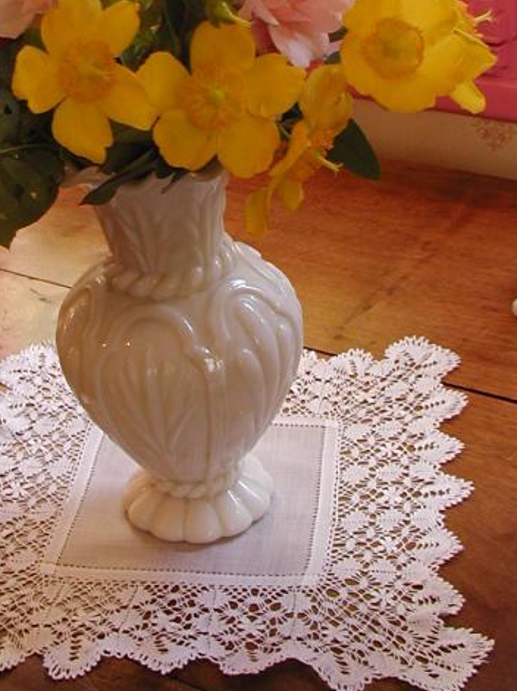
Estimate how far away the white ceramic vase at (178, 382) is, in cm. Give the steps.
Edges: (182, 177), (185, 545)
Real span ≈ 21.9 cm
Apparent span = √((185 − 182)² + (545 − 177)²) = 368 px
Focal length ≈ 1480 px
Distance = focal length × real span ÷ apparent span = 1480 × 21.9 ÷ 368 = 88.1 cm
